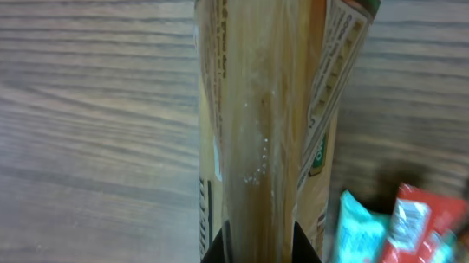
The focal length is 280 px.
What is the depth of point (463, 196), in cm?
19.1
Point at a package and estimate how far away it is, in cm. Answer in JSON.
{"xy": [362, 226], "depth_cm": 17.2}
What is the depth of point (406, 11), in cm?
14.8
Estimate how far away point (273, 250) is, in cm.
6.5
